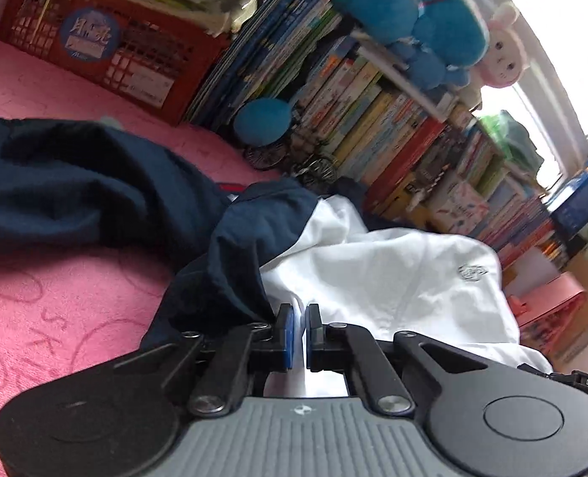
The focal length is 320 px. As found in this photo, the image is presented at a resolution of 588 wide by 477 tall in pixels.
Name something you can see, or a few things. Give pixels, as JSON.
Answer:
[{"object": "navy-and-white nylon jacket", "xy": [388, 275]}]

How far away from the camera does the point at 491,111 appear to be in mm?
591

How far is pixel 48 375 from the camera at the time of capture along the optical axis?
101mm

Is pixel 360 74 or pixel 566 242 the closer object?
pixel 360 74

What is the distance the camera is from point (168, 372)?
0.070m

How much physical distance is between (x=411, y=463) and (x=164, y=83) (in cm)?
43.4

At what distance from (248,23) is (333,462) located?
43.1 cm

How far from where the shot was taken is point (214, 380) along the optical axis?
0.068m

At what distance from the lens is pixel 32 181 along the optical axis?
12.4 cm

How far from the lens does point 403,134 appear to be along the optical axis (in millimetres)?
502

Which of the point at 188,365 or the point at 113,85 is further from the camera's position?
the point at 113,85

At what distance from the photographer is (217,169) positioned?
359mm

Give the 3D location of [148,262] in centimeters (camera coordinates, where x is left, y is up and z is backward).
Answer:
(9.6, -1.6, -19.3)

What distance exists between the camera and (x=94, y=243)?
0.170 metres

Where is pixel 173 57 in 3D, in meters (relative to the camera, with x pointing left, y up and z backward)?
(0.155, 0.229, -0.335)

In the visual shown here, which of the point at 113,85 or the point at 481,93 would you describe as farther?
the point at 481,93

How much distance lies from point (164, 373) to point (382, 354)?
0.057m

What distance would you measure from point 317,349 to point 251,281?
0.067 metres
